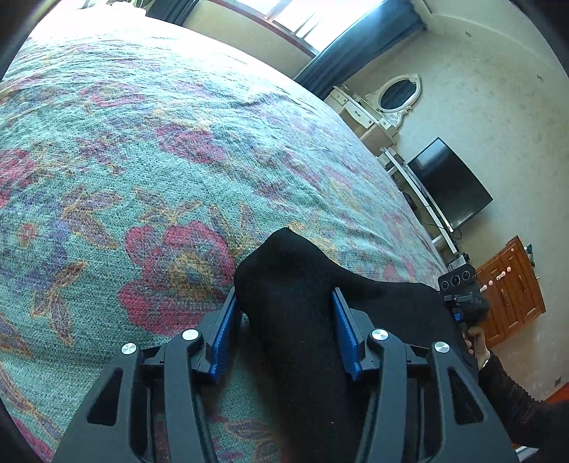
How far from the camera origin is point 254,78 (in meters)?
0.478

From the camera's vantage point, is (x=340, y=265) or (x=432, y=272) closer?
(x=340, y=265)

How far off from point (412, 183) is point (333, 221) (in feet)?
6.219

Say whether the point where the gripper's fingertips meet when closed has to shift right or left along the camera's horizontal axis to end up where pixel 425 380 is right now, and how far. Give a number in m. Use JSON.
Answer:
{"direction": "right", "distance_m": 0.051}

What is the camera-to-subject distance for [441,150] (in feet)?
5.144

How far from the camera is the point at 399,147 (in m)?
2.116

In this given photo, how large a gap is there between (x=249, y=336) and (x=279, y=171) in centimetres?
17.4

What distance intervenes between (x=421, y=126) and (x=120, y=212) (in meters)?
2.780

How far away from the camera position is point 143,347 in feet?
0.214

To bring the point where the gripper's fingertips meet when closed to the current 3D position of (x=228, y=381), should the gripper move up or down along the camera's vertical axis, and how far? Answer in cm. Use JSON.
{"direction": "down", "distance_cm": 2.8}

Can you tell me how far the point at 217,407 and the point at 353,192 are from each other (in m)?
0.364

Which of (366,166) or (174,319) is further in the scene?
(366,166)

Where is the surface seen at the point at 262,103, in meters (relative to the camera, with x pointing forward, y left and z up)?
(0.354, 0.041, 0.256)

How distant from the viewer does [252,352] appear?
0.095 m

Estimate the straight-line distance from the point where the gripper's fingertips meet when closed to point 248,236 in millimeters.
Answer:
44

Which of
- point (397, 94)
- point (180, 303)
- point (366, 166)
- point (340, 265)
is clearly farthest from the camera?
point (397, 94)

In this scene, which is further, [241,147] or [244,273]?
[241,147]

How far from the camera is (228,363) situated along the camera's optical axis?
0.079 meters

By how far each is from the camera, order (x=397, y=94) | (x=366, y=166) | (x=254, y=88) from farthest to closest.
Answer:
1. (x=397, y=94)
2. (x=366, y=166)
3. (x=254, y=88)

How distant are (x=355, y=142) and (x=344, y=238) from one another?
82.9cm

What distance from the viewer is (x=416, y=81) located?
1875mm

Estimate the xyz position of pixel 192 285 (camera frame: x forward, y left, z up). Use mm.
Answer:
(97, 44, -23)

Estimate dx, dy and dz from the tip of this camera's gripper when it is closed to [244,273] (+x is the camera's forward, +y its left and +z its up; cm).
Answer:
(-2.5, 1.9, 1.8)

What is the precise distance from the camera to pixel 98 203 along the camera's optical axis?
0.081 m

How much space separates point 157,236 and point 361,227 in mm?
258

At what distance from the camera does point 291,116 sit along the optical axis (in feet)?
1.418

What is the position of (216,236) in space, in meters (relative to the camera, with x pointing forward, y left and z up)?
(0.124, 0.040, 0.001)
